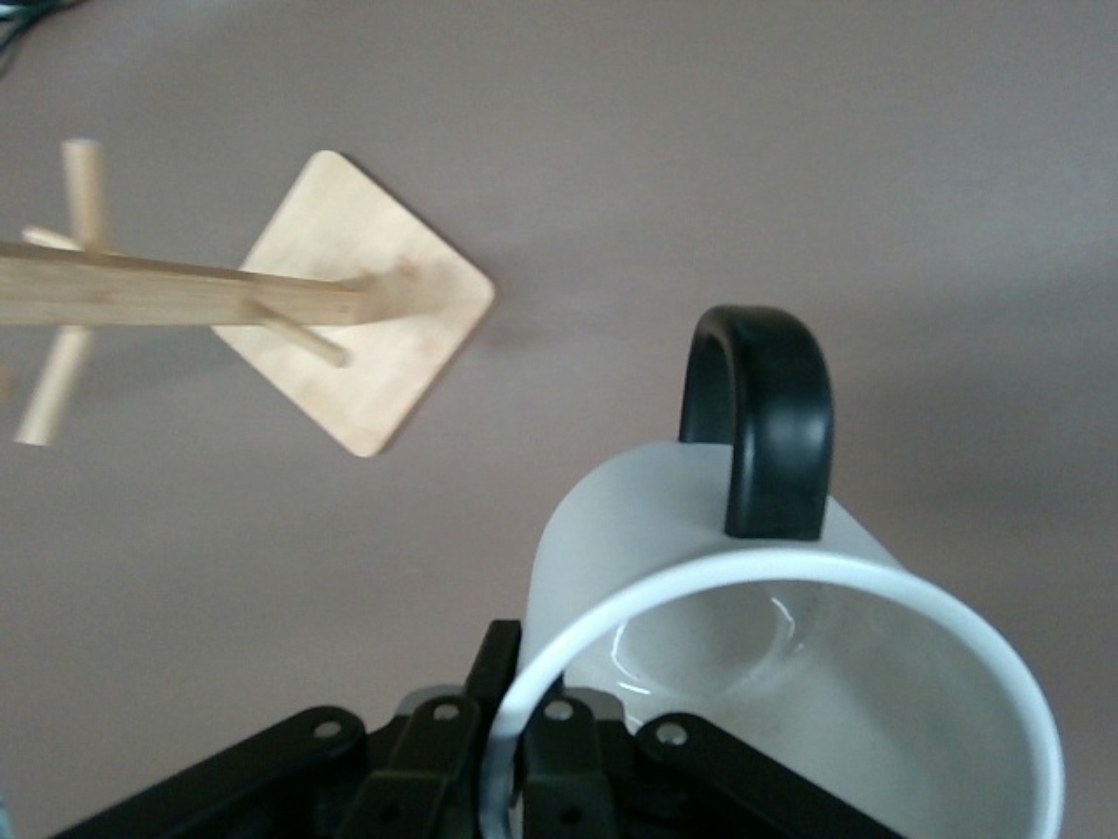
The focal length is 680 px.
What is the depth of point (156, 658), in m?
0.561
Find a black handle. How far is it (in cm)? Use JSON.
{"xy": [760, 422], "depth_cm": 10.8}
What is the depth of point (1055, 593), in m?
0.429
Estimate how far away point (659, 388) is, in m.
0.457
